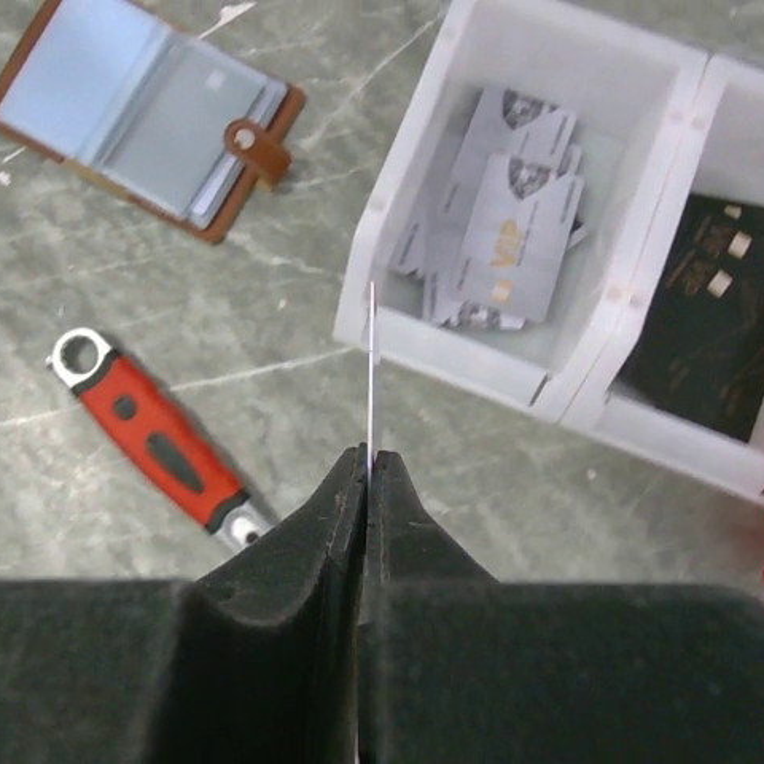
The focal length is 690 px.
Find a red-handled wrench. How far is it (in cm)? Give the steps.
Location: (139, 414)
Endpoints: (134, 461), (185, 415)
Size in the image = √((185 - 134)² + (461 - 415)²) = 69 px
Real size ≈ 3.5 cm
Depth = focal length × real size / size in the image = 690 × 3.5 / 69 = 35.0 cm
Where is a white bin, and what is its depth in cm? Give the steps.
Location: (537, 46)
Endpoints: (391, 149), (644, 243)
Size in the image = √((644 - 391)² + (243 - 149)²) = 270 px
Real size ≈ 12.0 cm
Depth = focal length × real size / size in the image = 690 × 12.0 / 270 = 30.7 cm
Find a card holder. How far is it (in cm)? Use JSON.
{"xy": [120, 96], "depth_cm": 38.6}
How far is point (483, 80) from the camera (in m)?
0.385
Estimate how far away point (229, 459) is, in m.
0.372
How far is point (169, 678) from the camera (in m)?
0.031
